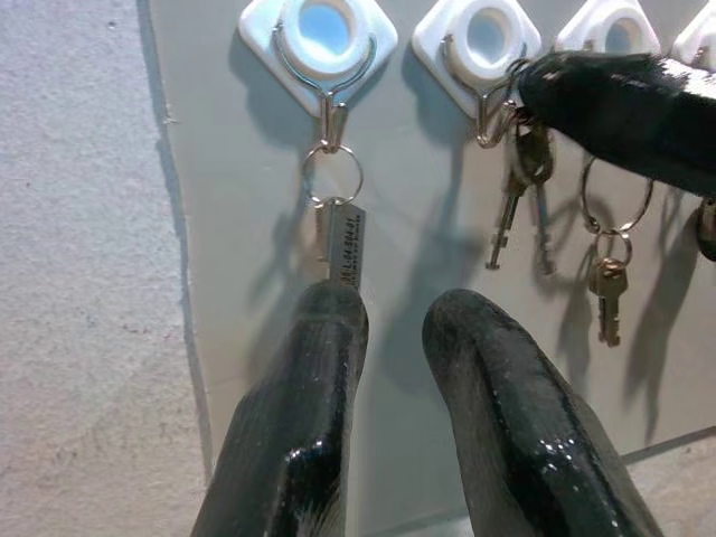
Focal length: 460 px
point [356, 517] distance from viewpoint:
8 inches
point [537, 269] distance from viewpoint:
8 inches
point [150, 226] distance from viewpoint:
6 inches
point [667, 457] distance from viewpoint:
10 inches
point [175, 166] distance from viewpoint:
6 inches
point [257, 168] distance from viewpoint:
6 inches
